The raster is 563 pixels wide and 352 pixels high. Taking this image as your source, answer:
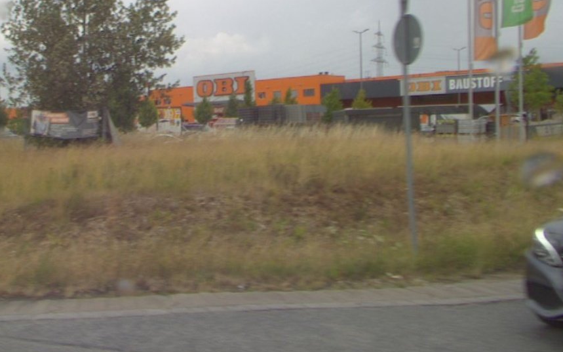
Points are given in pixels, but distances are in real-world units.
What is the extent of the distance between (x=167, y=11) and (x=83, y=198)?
13.0 meters

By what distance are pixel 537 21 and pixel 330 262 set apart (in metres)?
24.7

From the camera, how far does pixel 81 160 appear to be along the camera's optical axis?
484 inches

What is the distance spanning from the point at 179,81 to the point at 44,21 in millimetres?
6013

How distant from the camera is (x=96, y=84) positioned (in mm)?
20773

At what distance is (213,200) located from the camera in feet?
34.9

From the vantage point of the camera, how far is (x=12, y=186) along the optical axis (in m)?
10.6

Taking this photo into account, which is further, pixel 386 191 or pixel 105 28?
pixel 105 28

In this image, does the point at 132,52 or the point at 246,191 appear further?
the point at 132,52

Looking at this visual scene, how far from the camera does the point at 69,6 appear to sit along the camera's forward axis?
21.3 m

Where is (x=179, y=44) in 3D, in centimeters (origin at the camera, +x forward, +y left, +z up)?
(2197, 352, 439)

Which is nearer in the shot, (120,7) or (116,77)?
(120,7)

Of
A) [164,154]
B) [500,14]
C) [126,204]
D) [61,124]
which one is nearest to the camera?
[126,204]

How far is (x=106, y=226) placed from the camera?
9.60 metres

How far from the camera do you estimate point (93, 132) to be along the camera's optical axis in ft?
71.1

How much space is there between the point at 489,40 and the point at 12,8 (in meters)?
17.8

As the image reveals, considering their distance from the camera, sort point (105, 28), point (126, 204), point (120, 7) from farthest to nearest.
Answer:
point (105, 28), point (120, 7), point (126, 204)

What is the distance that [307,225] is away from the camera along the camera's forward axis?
10558 mm

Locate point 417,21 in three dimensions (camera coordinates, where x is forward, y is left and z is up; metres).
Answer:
(8.12, -1.59, 1.78)

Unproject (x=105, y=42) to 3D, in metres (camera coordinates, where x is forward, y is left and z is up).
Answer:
(23.05, 6.51, 4.77)

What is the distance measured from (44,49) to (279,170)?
41.2ft

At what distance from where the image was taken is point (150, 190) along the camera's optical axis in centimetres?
1056

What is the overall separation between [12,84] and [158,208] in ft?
48.7
